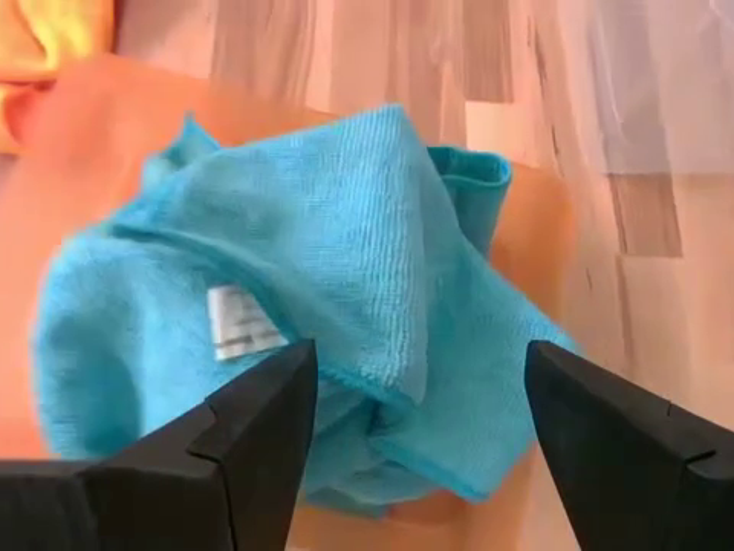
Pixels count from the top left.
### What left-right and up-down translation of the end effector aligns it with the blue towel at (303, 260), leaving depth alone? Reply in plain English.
Shift 36 millimeters left and 6 millimeters up.

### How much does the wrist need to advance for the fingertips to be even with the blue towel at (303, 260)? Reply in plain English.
56 millimeters ahead.

